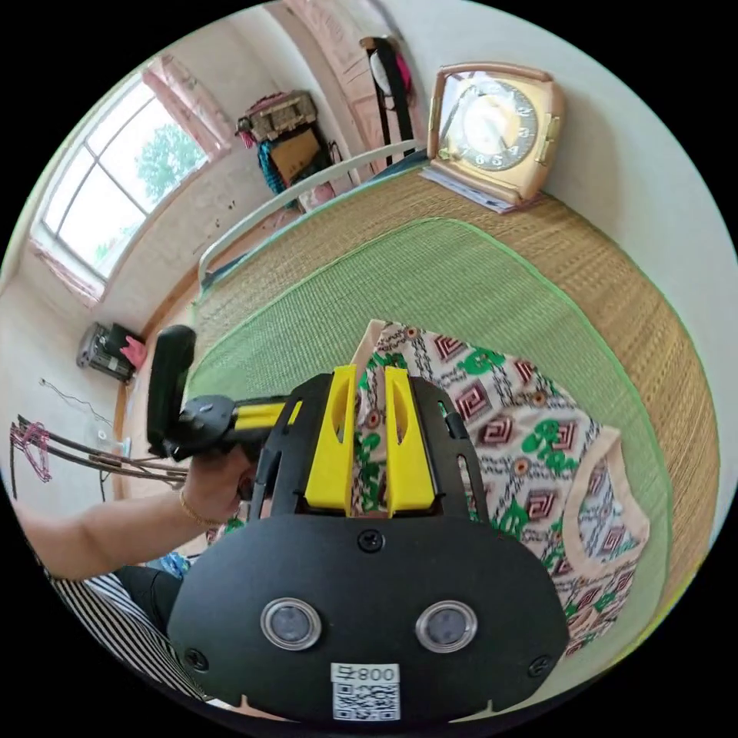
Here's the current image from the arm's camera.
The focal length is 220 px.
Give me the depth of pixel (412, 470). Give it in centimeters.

6.8 cm.

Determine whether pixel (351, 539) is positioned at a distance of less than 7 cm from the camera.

Yes.

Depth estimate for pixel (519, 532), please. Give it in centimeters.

13.2 cm.

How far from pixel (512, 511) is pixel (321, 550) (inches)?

7.4 in.

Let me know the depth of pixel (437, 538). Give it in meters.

0.044 m.

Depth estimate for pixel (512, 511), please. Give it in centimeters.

14.3 cm.

